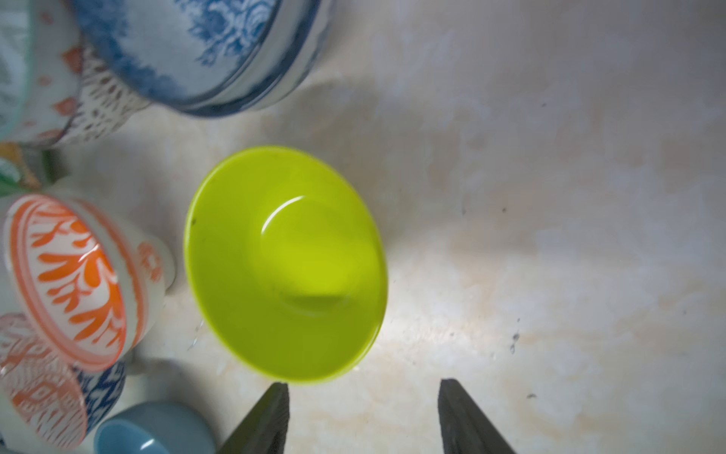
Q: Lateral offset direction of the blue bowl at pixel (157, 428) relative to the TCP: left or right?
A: left
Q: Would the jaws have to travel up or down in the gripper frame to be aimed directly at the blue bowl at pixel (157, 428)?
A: down
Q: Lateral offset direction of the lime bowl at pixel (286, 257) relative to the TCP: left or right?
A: left
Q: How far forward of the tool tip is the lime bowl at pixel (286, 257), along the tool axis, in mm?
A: 78 millimetres
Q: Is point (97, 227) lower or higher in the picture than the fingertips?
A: higher
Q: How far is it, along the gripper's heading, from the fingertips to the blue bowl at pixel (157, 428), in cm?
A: 5.3 centimetres
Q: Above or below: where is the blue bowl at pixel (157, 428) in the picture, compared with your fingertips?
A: below
